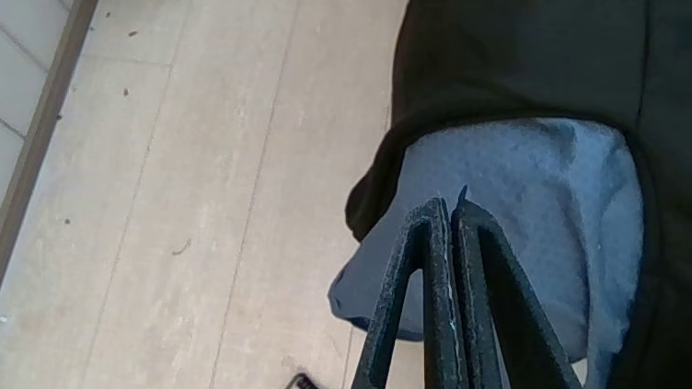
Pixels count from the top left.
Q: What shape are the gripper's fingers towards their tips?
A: They are narrow and tapered, coming close together near the tips.
Q: Say whether point column 137, row 279 sits closer to the lens than the point near column 524, row 19 does.
A: no
Q: Estimate the distance between the camera and point column 212, row 141.
A: about 43.2 inches
Q: farther from camera: point column 662, row 303 or point column 354, row 66?
A: point column 354, row 66
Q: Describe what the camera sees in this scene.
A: The camera looks down at a pale, wood-look floor with a few small dark specks of debris on it. On the right is dark fabric with a blue-grey cloth showing from it, and the dark gripper fingers reach in from the bottom in front of the cloth. A brown strip runs along the left side, next to a white surface with dark lines.
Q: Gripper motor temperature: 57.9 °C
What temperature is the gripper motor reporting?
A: The gripper motor is reporting 57.9 °C.
Q: Would point column 340, row 342 be more than 20 inches from the camera in this shot?
A: yes
